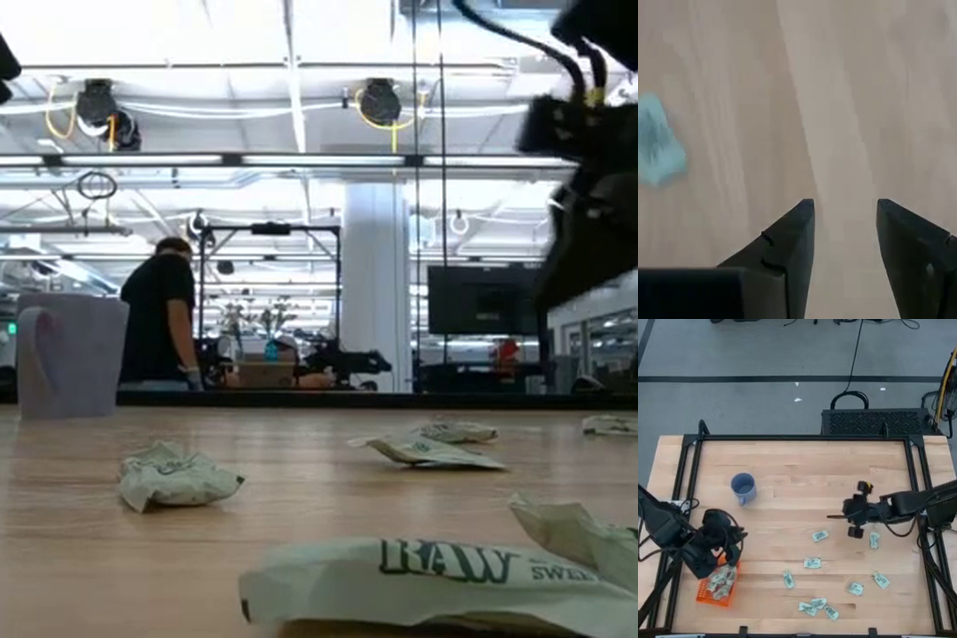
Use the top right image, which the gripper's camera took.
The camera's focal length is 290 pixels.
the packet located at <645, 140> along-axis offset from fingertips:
7 centimeters
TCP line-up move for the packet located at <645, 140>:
11 centimeters left, then 1 centimeter up
